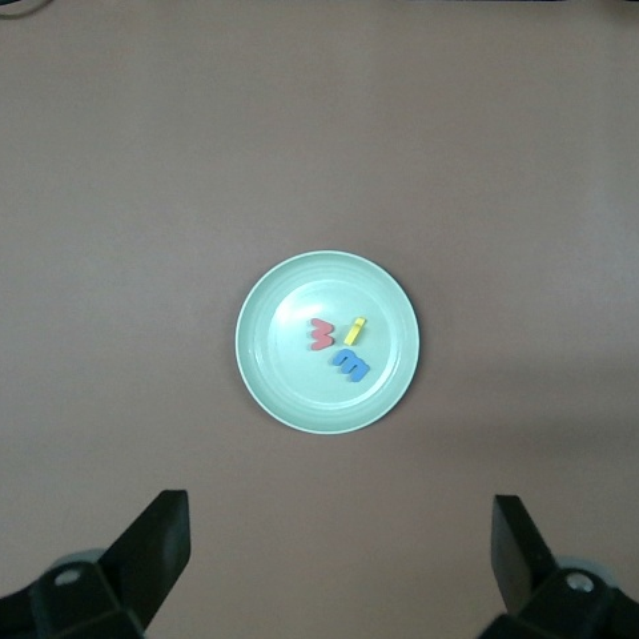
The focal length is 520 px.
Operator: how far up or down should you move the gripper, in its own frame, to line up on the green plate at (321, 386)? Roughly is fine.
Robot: Down: 4 cm
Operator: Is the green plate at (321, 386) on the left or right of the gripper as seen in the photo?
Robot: Left
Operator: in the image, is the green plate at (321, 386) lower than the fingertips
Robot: No
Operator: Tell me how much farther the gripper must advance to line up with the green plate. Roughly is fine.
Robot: 41 cm
